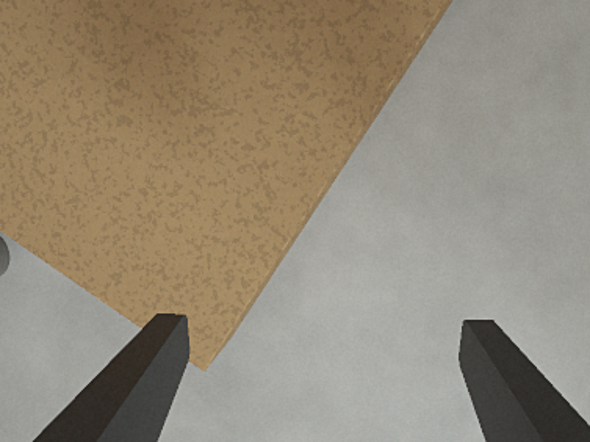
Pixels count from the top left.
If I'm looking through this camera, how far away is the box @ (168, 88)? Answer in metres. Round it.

~0.20 metres

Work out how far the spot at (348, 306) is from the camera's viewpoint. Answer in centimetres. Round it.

~25 centimetres

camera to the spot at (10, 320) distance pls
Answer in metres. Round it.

~0.29 metres

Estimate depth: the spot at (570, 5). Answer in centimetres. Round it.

~20 centimetres

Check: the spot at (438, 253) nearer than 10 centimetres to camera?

No

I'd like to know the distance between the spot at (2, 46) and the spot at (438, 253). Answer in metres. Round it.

~0.21 metres

